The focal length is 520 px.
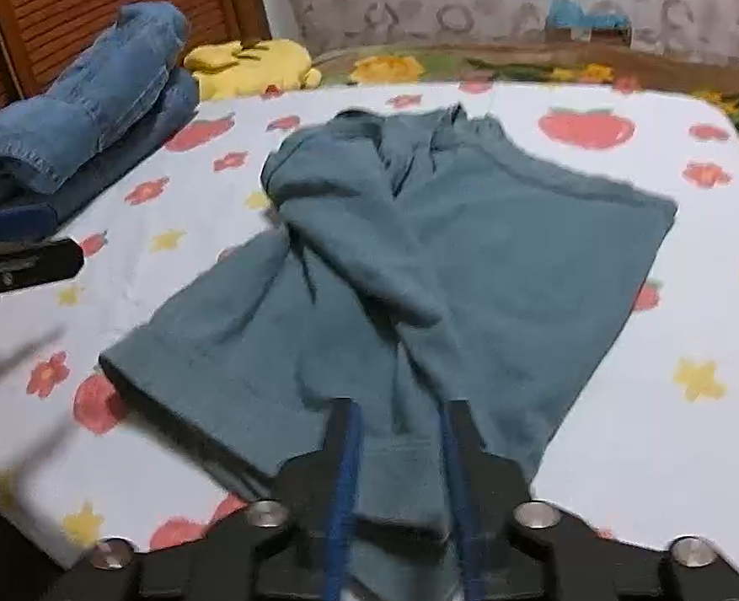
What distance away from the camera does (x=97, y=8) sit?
2.868 feet

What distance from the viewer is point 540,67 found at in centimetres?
126.9

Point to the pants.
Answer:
[421, 249]

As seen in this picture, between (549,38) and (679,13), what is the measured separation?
1.810 feet

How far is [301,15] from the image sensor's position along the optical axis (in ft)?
7.217

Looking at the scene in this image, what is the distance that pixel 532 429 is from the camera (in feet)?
0.693

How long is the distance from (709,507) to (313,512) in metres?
0.172

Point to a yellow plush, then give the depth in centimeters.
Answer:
[253, 60], 122.5 centimeters

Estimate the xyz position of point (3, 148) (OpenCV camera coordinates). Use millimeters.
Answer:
(-308, -123, 352)

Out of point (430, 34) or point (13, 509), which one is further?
point (430, 34)

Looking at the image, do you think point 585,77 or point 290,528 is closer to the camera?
point 290,528

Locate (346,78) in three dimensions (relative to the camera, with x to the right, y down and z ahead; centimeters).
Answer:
(-6.7, -60.6, 136.7)

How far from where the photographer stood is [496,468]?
0.098 meters

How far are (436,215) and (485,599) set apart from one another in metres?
0.273

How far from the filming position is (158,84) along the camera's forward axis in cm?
47.3

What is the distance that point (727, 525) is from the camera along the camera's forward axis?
6.28 inches

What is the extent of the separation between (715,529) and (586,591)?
0.491 ft

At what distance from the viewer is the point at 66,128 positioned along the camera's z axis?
0.399 metres

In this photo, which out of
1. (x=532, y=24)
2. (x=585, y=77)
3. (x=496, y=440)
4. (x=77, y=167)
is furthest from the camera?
(x=532, y=24)
